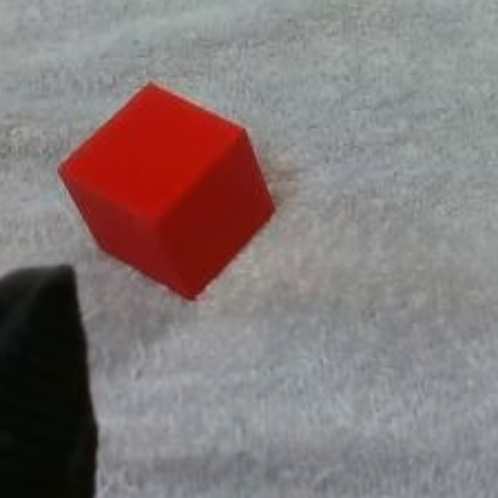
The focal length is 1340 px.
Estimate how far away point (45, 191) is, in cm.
41.3
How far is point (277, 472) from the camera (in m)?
0.34
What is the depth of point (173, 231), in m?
0.36
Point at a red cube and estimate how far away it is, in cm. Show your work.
Position in the image: (169, 193)
Endpoints: (107, 124), (236, 252)
Apparent span = √((236 − 107)² + (252 − 124)²) = 182 px
Real span ≈ 5.1 cm
Depth = focal length × real span ÷ apparent span = 1340 × 5.1 ÷ 182 = 37.5 cm
